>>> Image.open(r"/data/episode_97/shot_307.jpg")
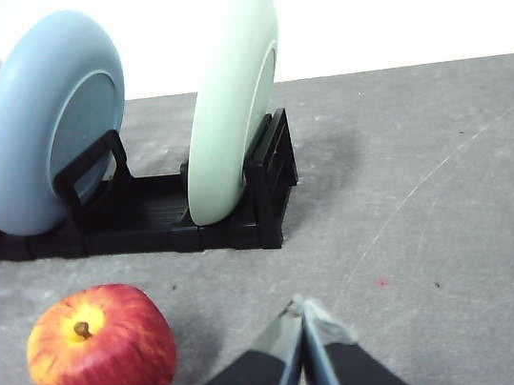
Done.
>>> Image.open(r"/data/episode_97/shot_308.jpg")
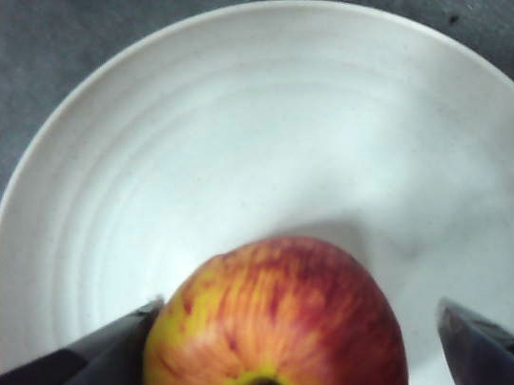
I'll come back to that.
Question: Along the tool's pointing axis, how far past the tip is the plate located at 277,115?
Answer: around 4 cm

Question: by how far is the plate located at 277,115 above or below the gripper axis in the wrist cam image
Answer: up 5 cm

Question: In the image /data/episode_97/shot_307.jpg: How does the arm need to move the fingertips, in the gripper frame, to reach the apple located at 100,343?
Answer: left 10 cm, down 6 cm, forward 6 cm

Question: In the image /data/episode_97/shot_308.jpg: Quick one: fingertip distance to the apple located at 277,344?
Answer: around 4 cm

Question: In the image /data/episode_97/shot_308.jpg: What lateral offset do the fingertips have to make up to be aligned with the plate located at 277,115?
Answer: left 1 cm

